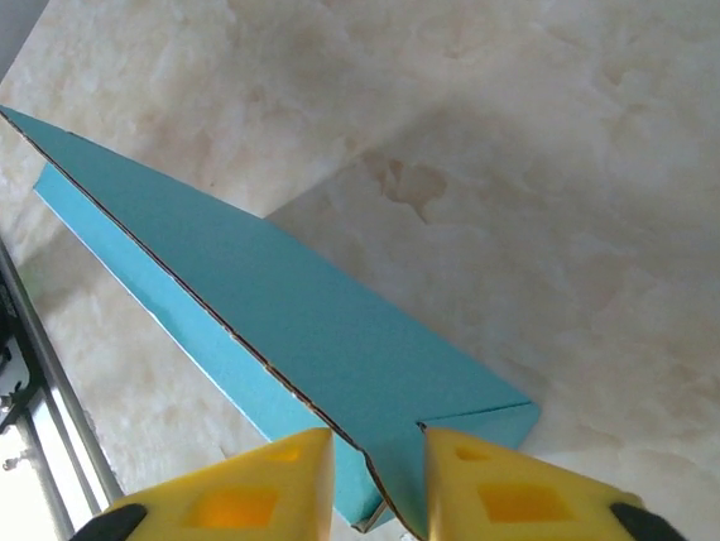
deeper object, pixel <685, 242> vs pixel <459, 119>: pixel <459, 119>
pixel <212, 67> distance to camera: 37.7 centimetres
3D dist pixel <438, 518> to pixel <14, 335>: 46.9 centimetres
pixel <438, 518> depth value: 7.2 centimetres
viewer distance to pixel <584, 238>: 22.0 centimetres
measured depth of pixel <14, 335>: 42.8 centimetres
pixel <305, 37> distance from lens: 33.4 centimetres
straight-line distance pixel <212, 67> to pixel <685, 242>: 33.5 centimetres
